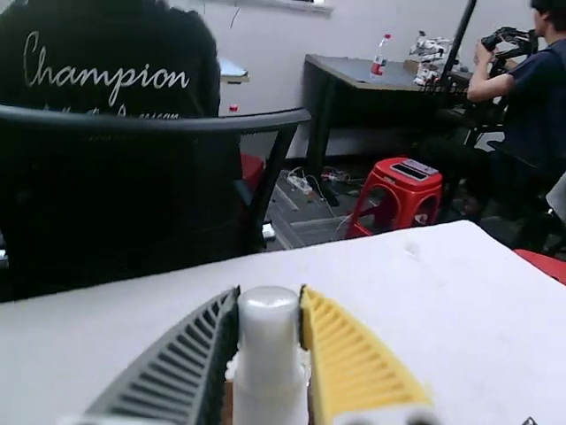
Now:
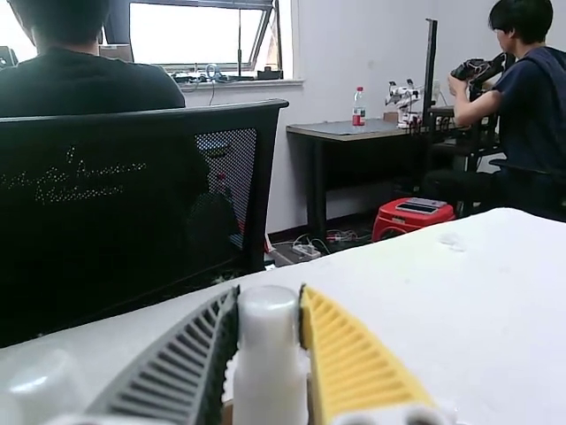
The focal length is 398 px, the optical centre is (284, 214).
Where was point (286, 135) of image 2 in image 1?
[304, 64]
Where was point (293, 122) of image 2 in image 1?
[313, 52]
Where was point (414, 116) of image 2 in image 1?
[433, 74]
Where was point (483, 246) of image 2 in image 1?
[436, 255]
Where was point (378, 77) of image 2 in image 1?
[409, 21]
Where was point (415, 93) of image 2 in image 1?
[440, 51]
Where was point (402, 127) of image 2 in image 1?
[418, 84]
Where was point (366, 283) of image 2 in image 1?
[339, 272]
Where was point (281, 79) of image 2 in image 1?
[310, 3]
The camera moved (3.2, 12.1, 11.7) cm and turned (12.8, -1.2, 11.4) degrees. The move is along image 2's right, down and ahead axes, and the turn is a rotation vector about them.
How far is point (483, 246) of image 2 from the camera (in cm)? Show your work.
Same point in image 1: (436, 255)
Lens distortion: small
Without the rotation = (436, 255) rotated by (-12.8, 1.2, -11.4) degrees = (467, 315)
Parallax in y = 315 - 246 = 69 px
Pixels from centre = 315 - 214 = 101 px
Depth = (focal length · move down - pixels from centre · move ahead) / parallax = (398 · 12.1 - 101 · 11.7) / 69 = (4815.8 - 1181.7) / 69 = 3634.1 / 69 = 52.7 cm
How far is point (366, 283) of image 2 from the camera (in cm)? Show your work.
Same point in image 1: (339, 272)
Lens distortion: small
Without the rotation = (339, 272) rotated by (-12.8, 1.2, -11.4) degrees = (371, 353)
Parallax in y = 353 - 283 = 70 px
Pixels from centre = 353 - 214 = 139 px
Depth = (focal length · move down - pixels from centre · move ahead) / parallax = (398 · 12.1 - 139 · 11.7) / 70 = (4815.8 - 1626.3) / 70 = 3189.5 / 70 = 45.6 cm
